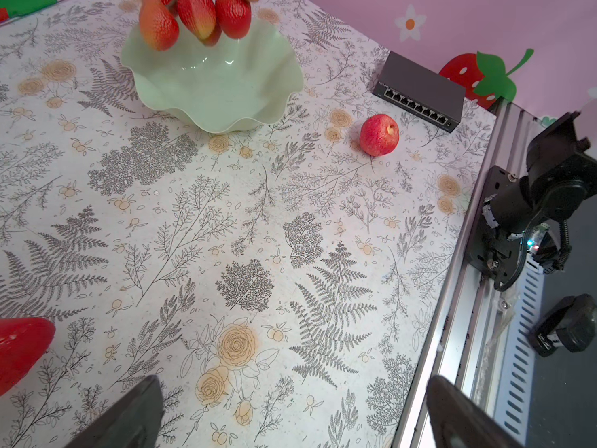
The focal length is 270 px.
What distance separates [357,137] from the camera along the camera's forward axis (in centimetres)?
44.0

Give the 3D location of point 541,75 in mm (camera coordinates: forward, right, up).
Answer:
(528, 465, 265)

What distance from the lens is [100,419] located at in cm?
7.1

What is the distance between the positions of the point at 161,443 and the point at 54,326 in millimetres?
137

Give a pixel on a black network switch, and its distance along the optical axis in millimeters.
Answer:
(418, 91), 488 millimeters

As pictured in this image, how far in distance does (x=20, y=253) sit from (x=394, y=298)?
0.410 m

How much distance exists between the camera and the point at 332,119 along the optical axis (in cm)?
44.5

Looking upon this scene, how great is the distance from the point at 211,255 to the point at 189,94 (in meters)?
0.237

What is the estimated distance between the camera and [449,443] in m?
0.079

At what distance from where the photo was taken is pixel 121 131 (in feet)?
1.176

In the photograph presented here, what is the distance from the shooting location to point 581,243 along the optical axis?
437mm

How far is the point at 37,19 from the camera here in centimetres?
41.5

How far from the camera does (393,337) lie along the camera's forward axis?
312 mm

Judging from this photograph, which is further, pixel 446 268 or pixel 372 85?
pixel 372 85

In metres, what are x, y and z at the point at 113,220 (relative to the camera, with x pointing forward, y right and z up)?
(0.307, -0.208, 0.004)

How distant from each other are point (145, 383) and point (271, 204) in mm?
279

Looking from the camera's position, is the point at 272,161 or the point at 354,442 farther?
the point at 272,161

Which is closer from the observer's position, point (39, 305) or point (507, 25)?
point (39, 305)
